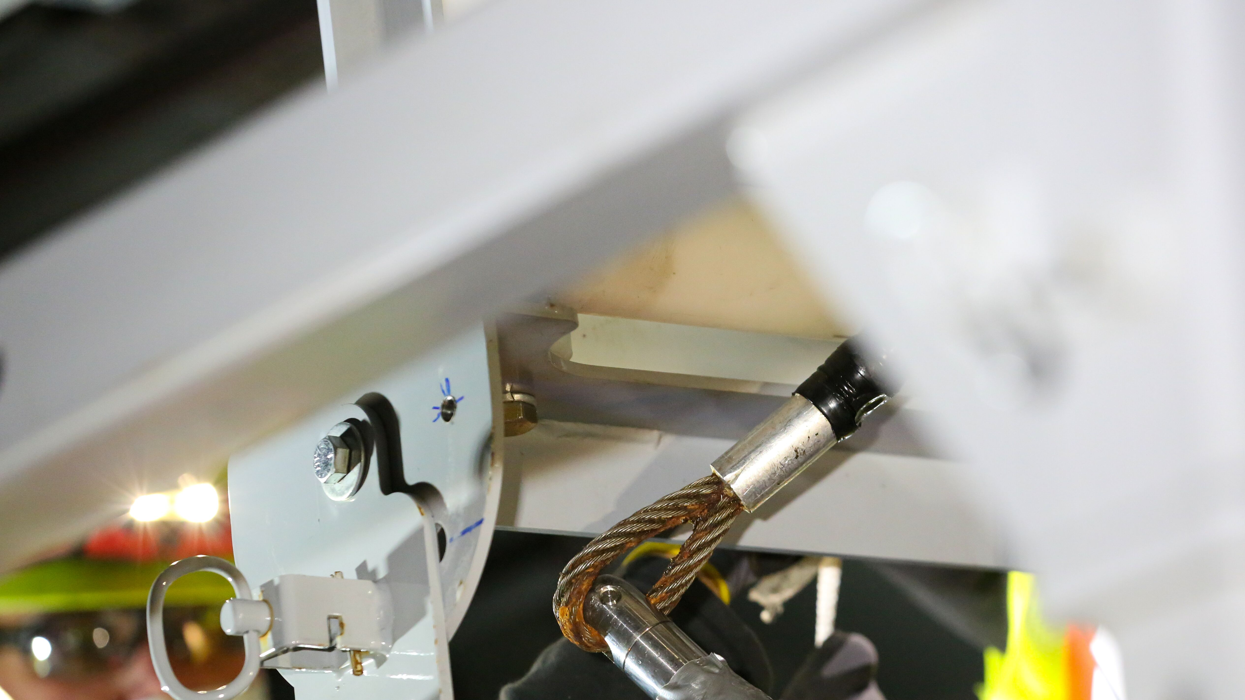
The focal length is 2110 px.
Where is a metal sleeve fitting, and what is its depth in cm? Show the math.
Position in the image: (803, 428)
Opposite edges: (733, 489), (878, 363)
Apparent span = sqrt((878 - 733)**2 + (489 - 363)**2) = 192 px
Actual span ~ 10.8 cm
Distance from the camera = focal length * actual span / apparent span = 2110 * 10.8 / 192 = 118.7 cm
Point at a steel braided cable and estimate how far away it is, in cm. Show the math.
Position in the image: (638, 529)
Opposite edges: (556, 618), (732, 492)
Apparent span = sqrt((732 - 556)**2 + (618 - 492)**2) = 216 px
Actual span ~ 12.3 cm
Distance from the camera = focal length * actual span / apparent span = 2110 * 12.3 / 216 = 120.2 cm
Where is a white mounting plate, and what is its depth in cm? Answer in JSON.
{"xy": [382, 523], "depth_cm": 117.8}
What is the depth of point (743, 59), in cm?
70.0
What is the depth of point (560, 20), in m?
0.741
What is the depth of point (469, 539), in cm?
117.4
